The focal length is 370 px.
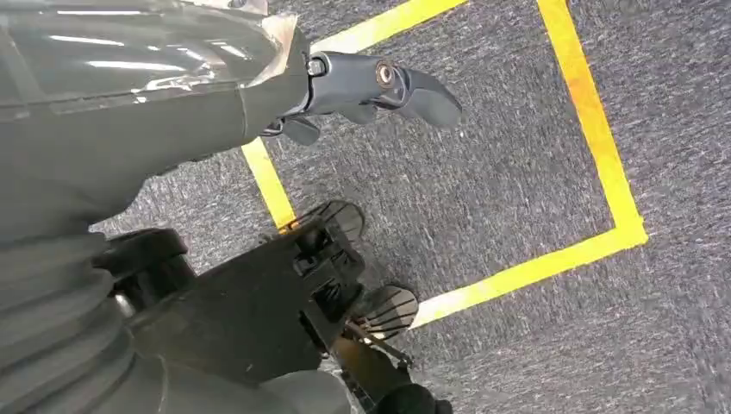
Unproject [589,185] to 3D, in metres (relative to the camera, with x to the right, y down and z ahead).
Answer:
(0.327, -0.036, 0.552)

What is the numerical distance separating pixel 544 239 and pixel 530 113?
19.1cm

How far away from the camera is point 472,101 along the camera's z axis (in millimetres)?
545

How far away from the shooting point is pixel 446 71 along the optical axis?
0.54m

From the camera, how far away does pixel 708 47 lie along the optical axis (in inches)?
20.64

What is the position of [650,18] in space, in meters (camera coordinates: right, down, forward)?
(0.399, -0.273, 0.523)

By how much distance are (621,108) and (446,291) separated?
376 mm

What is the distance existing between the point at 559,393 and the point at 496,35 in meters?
0.56

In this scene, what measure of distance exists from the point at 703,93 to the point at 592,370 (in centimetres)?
44.8

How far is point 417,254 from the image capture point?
573mm

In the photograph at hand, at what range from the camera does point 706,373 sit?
22.52 inches

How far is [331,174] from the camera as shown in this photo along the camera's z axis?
564 millimetres

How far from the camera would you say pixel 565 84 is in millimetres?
538

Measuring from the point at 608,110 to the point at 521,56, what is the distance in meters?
0.15

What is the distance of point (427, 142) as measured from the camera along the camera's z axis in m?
0.55

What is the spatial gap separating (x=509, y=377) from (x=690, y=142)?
1.471ft

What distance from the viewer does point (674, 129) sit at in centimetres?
53.8

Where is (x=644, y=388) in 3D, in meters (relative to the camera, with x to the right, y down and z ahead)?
(0.432, 0.285, 0.579)
